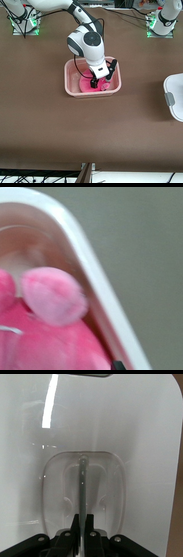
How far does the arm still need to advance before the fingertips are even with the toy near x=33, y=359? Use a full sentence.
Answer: The along-axis distance from the fingertips to the toy near x=33, y=359 works out to 0.5 in.
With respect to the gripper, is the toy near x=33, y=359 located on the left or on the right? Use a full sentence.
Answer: To grasp the toy near x=33, y=359, the jaws have to slide left.
